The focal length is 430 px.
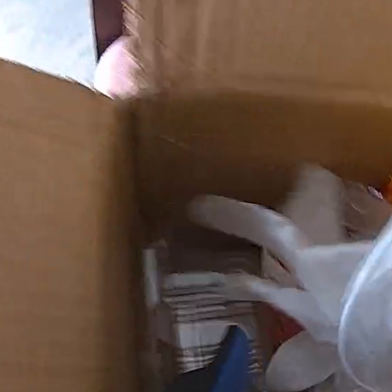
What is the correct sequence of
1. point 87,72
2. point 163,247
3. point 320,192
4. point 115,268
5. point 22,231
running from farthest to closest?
point 87,72 > point 163,247 > point 320,192 > point 115,268 > point 22,231

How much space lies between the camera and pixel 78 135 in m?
0.128

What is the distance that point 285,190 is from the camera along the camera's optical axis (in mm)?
211

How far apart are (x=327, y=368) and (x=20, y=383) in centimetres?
10.6

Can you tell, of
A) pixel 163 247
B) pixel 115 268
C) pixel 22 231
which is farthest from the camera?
pixel 163 247

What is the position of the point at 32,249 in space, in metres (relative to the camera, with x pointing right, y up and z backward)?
(-0.045, -0.013, -0.110)

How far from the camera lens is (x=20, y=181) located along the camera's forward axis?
0.114m

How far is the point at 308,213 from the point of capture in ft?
0.589

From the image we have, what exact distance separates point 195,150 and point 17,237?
86 mm

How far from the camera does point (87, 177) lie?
12.6cm

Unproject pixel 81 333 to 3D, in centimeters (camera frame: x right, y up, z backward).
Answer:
(-3.3, -3.5, -11.0)

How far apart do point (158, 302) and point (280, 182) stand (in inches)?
3.29

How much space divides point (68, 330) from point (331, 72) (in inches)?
4.67

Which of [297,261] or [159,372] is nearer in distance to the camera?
[297,261]

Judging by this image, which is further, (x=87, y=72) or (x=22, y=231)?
(x=87, y=72)

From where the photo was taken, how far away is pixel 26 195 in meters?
0.114

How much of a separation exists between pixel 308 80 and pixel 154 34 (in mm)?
56

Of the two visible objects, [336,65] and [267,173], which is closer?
[336,65]

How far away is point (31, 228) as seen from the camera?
11.2 centimetres

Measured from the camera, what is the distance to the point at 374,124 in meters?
0.159

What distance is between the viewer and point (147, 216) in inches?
8.75

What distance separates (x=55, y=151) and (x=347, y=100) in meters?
0.101

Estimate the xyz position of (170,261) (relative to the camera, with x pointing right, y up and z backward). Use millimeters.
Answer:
(-14, -34, -230)
